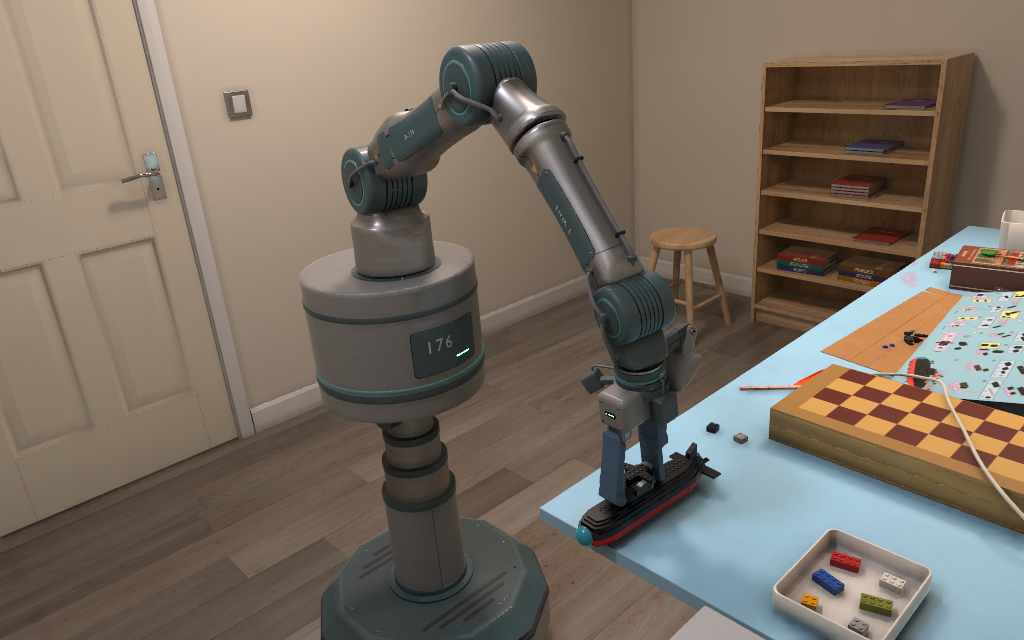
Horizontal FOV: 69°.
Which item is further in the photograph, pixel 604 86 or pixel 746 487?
pixel 604 86

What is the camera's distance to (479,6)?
3.115m

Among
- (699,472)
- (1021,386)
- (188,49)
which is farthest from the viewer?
(188,49)

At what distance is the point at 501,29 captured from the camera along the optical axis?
322.2 cm

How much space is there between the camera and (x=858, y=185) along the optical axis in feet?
9.767

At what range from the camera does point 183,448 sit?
8.724 ft

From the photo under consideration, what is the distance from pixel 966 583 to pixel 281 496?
6.702 ft

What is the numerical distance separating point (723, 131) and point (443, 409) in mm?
2711

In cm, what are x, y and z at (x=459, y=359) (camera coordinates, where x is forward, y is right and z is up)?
(140.3, -10.0, -7.5)

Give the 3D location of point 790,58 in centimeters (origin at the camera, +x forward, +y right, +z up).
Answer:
(316.9, 119.3, 112.0)

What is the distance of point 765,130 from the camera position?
3157 mm

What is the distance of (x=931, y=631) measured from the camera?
789 mm

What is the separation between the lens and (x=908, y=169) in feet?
9.895

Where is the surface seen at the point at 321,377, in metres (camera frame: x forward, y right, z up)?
(1.431, -0.368, -0.111)

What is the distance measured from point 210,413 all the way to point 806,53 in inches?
112.16

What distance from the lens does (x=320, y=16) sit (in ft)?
8.690

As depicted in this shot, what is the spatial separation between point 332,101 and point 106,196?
0.859 metres

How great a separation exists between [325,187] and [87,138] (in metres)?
0.814

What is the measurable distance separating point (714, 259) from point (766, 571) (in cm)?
256.1

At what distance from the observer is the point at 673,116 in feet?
12.410

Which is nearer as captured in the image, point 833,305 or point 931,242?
point 931,242

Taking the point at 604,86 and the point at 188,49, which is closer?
the point at 188,49

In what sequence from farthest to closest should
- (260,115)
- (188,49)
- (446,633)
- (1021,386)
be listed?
(260,115) → (188,49) → (446,633) → (1021,386)
